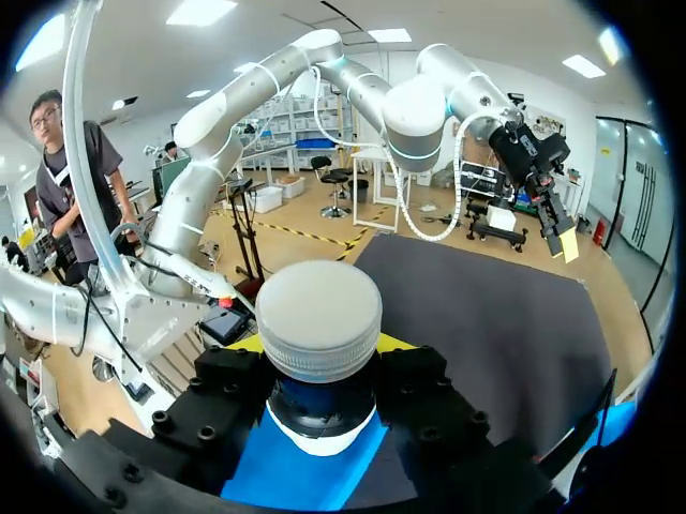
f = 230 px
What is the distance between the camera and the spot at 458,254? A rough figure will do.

0.49 meters

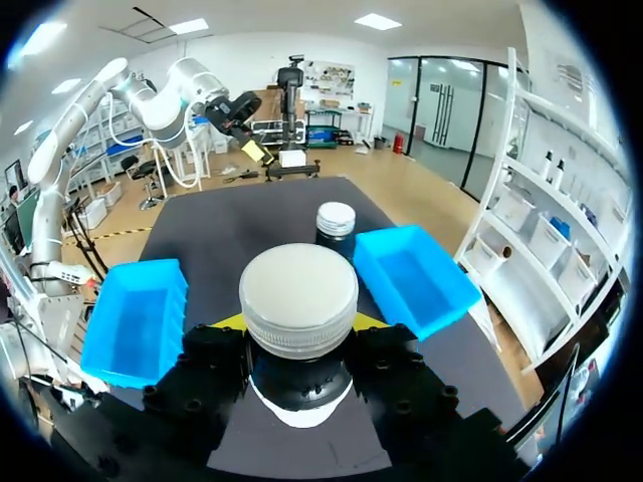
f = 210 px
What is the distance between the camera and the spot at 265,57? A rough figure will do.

2.94 meters

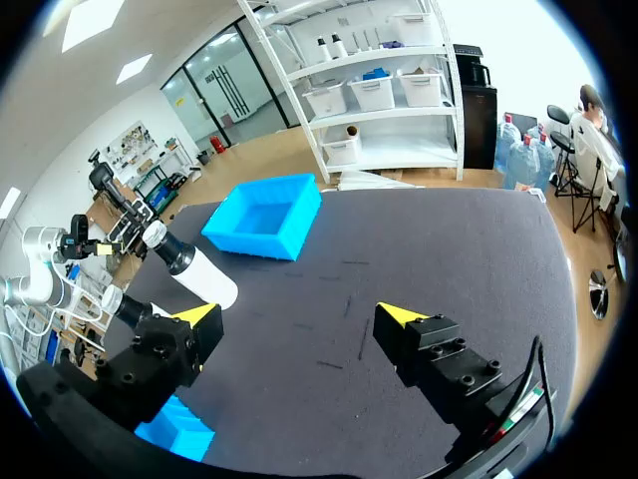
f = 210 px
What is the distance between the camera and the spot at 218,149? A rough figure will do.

4.04 meters

